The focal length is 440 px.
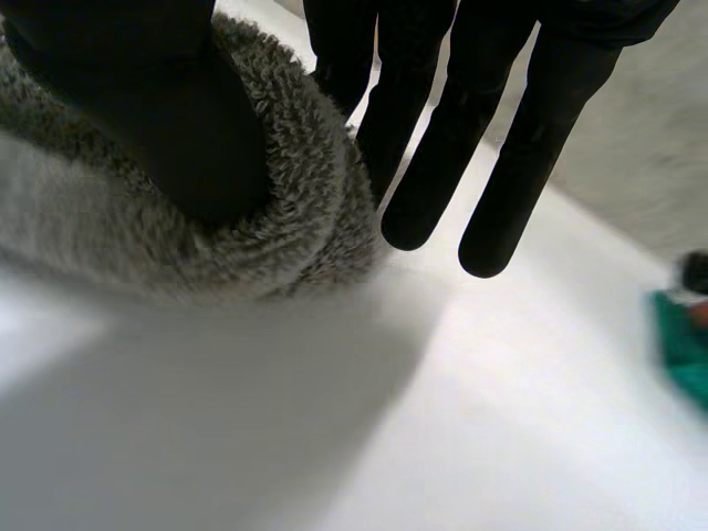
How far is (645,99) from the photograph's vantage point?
0.55m

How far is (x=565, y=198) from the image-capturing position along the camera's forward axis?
606 millimetres

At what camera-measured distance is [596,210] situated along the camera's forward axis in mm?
617

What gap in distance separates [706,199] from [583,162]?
6.15 inches

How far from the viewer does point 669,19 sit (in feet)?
1.70

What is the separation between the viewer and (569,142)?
60.3 cm

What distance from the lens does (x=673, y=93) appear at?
0.54 m

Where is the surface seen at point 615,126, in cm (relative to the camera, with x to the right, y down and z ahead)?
(35.4, -18.0, 57.6)

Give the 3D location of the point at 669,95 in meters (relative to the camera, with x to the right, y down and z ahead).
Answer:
(0.402, -0.209, 0.543)

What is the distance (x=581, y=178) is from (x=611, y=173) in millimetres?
37

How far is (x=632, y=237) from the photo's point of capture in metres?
0.61

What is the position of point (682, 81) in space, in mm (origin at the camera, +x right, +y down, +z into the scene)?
(410, -223, 534)

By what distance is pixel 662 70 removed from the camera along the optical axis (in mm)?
537

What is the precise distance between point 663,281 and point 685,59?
0.894 ft

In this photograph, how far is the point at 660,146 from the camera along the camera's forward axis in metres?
0.56
